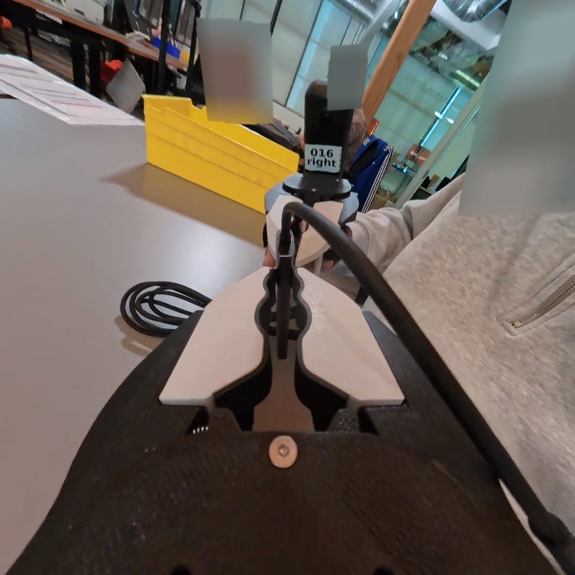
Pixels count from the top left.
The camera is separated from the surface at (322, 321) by 0.089 m.
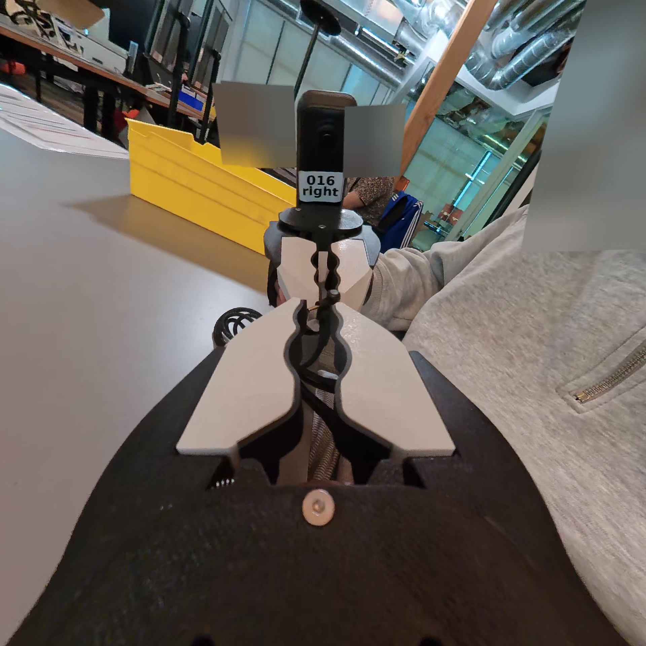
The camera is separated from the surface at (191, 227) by 0.438 m.
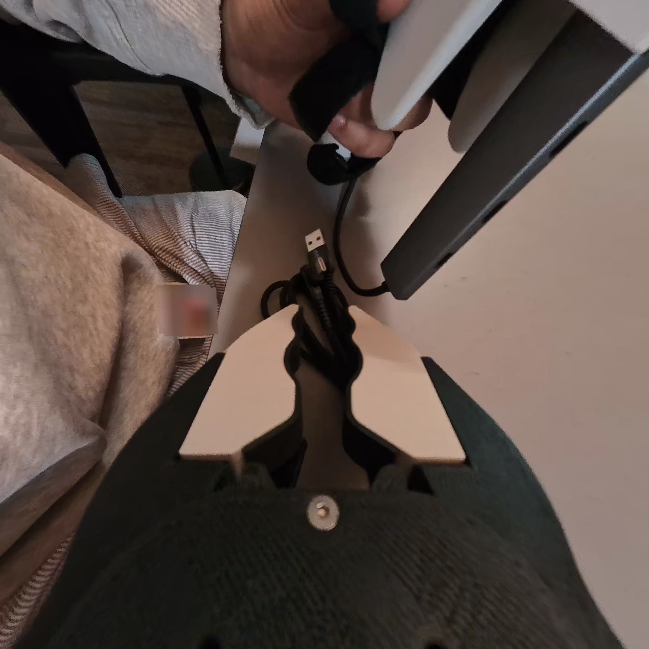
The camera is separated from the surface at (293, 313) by 0.120 m.
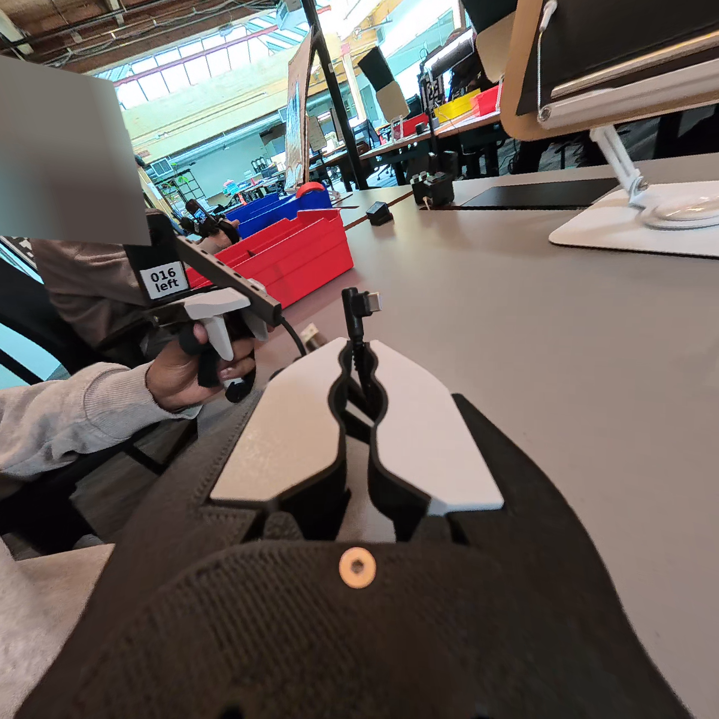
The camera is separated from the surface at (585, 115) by 0.271 m.
